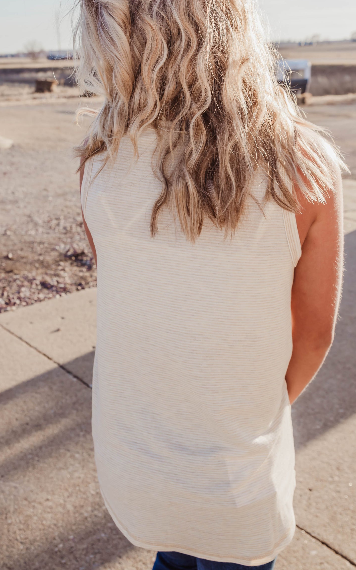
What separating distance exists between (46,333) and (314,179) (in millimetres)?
2814

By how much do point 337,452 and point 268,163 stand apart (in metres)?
1.93

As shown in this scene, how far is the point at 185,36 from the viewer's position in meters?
0.93

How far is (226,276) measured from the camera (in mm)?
970

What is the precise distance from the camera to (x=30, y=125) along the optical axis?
1303cm

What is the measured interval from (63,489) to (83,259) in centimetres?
289

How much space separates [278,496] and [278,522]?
0.21 feet

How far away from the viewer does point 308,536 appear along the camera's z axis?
2024 mm

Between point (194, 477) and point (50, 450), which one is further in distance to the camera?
point (50, 450)

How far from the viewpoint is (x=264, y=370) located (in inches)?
42.3

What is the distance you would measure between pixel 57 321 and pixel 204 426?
9.00ft

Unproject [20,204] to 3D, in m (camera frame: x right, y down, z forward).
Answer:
(-2.06, -1.06, 6.60)

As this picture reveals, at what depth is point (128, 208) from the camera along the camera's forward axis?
3.32 ft

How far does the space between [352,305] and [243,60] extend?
10.7 ft

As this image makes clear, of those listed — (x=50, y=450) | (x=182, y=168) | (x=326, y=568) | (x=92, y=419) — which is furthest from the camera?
(x=50, y=450)

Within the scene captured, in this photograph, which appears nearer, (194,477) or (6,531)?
(194,477)

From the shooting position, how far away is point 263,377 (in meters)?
1.07

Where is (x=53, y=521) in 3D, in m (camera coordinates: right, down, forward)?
(-0.52, 0.98, 2.08)

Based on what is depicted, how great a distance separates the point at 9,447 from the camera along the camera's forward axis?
2.45 meters

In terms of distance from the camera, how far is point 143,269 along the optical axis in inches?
40.1

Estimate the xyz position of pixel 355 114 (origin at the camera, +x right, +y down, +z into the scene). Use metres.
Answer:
(5.63, -5.40, 15.98)

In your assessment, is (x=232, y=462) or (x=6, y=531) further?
(x=6, y=531)

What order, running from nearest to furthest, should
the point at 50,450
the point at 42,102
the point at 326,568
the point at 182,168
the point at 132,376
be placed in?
the point at 182,168, the point at 132,376, the point at 326,568, the point at 50,450, the point at 42,102
